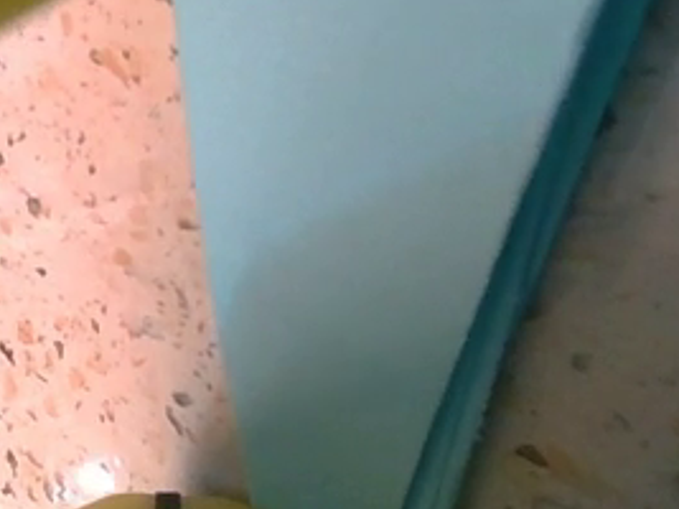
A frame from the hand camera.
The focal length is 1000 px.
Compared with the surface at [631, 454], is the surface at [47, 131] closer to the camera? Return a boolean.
false
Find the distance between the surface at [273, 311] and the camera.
0.079 m
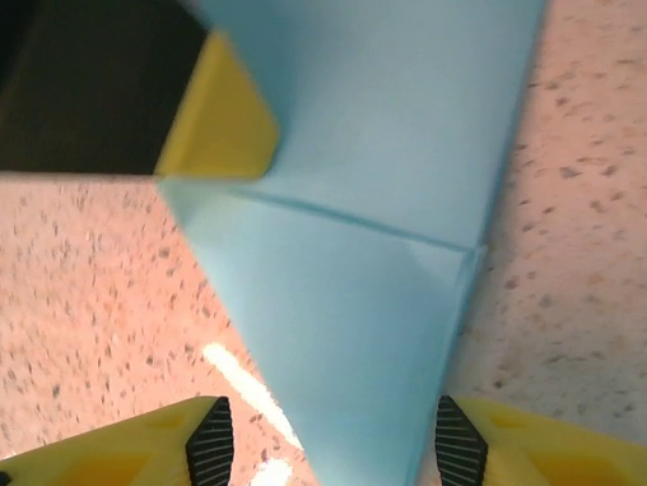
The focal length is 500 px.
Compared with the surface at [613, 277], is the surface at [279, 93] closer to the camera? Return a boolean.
false
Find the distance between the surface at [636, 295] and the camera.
0.125 m
